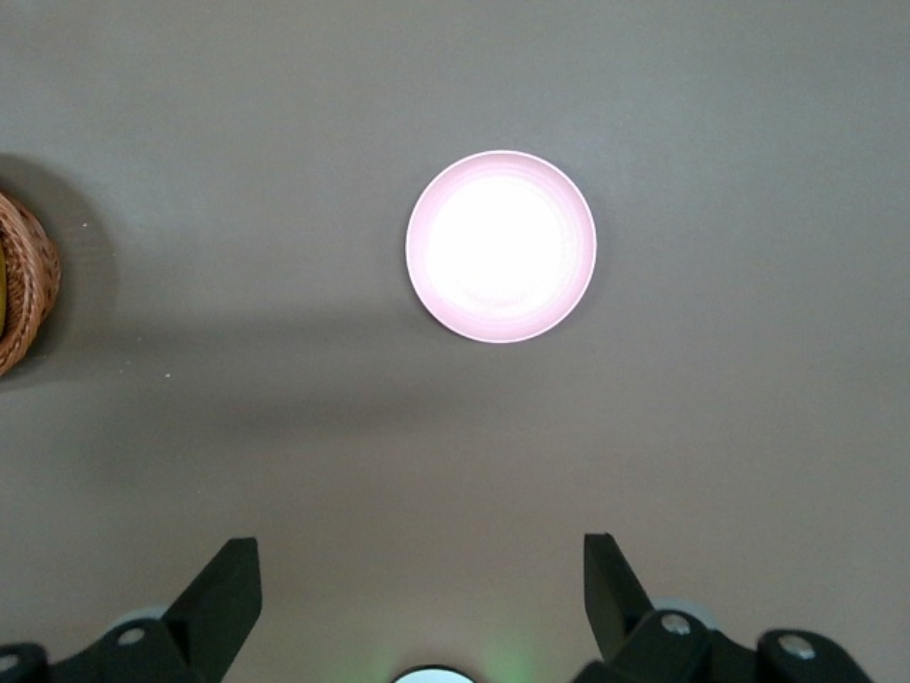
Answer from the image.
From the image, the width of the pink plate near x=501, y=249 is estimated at 0.20m.
